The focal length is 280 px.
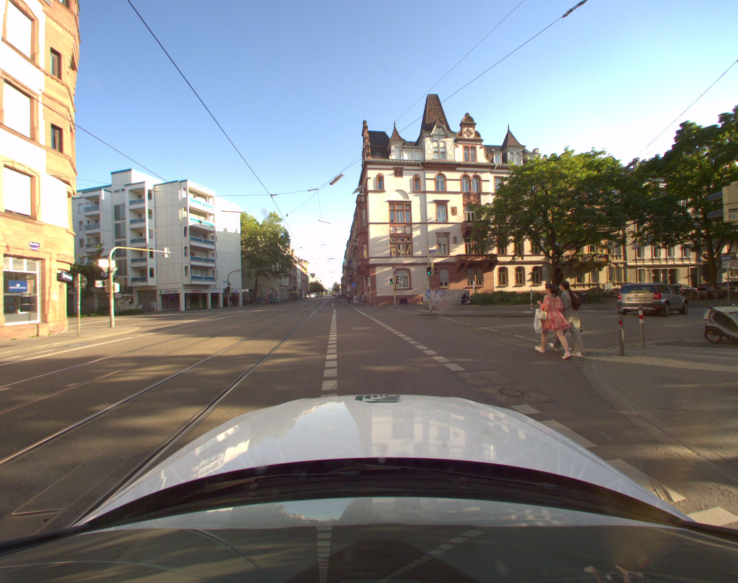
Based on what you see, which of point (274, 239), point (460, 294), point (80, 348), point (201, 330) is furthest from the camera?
point (274, 239)

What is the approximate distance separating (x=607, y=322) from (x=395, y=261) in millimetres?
22981

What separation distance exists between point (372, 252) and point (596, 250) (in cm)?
3052

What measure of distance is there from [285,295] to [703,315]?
75.6m

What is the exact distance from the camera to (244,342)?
369 inches

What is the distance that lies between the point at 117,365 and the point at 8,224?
35.1ft

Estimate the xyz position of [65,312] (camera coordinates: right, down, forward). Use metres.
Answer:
(-16.58, 1.19, 14.83)

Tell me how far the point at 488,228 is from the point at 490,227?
0.21 m

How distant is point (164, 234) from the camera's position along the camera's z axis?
39.5 metres

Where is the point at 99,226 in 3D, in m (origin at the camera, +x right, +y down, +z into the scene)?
(-40.88, -9.34, 41.09)

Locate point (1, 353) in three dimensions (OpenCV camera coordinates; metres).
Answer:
(-11.82, 1.99, 8.77)

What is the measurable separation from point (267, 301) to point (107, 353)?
58924mm

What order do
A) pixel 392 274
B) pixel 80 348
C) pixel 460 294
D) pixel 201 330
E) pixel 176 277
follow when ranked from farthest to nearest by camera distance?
1. pixel 176 277
2. pixel 392 274
3. pixel 460 294
4. pixel 201 330
5. pixel 80 348

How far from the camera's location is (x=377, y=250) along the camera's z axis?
32746 mm

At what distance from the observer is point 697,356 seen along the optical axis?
563cm

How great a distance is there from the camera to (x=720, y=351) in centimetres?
605

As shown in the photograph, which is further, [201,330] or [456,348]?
[201,330]

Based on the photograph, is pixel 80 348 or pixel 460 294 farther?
pixel 460 294

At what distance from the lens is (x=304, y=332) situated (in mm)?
11141

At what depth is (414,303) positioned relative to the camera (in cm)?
3316

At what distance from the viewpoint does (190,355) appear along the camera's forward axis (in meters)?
7.49

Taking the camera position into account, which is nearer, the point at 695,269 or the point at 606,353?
the point at 606,353

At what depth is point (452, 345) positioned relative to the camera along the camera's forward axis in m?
7.64
